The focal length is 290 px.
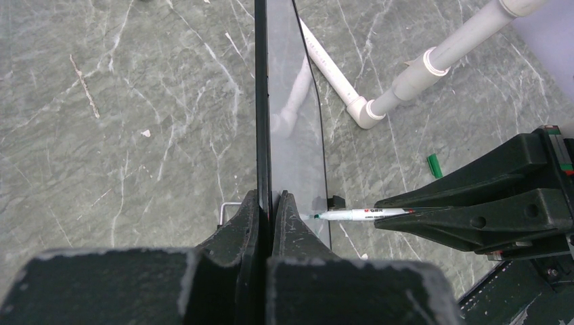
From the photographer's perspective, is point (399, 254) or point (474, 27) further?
point (399, 254)

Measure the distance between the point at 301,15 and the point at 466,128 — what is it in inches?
14.32

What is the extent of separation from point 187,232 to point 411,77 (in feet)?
1.102

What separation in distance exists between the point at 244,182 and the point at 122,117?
189 mm

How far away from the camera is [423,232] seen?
0.238 meters

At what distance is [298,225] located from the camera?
97 mm

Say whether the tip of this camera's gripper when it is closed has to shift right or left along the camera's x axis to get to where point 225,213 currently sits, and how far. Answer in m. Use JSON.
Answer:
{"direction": "left", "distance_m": 0.076}

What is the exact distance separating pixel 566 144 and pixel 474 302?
1.209ft

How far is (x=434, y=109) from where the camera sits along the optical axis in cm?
52.7

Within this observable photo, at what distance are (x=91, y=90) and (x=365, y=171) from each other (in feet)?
1.368

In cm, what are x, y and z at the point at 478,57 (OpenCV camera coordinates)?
(39.3, -21.9, 59.1)

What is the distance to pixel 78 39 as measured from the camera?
1.366 feet

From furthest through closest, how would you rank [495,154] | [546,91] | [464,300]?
[546,91] → [464,300] → [495,154]

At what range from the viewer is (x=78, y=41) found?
0.415 meters

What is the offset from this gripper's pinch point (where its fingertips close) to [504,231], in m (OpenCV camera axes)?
(0.141, 0.024, 0.029)

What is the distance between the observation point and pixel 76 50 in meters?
0.412

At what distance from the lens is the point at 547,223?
0.505ft

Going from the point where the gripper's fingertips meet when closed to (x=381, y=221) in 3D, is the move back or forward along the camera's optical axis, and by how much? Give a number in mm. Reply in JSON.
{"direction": "forward", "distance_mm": 93}

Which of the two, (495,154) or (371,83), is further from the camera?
(371,83)

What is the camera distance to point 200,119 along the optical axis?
1.394ft

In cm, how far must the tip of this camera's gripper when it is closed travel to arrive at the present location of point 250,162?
28.0

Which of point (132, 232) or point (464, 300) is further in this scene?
point (464, 300)

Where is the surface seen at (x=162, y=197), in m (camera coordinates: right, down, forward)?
(-0.163, 0.043, 0.385)

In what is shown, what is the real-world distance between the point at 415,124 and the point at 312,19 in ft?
0.853

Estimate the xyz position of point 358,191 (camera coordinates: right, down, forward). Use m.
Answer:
(0.111, 0.041, 0.449)

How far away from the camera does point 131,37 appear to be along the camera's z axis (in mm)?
435

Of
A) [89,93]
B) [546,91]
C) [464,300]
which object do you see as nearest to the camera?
[89,93]
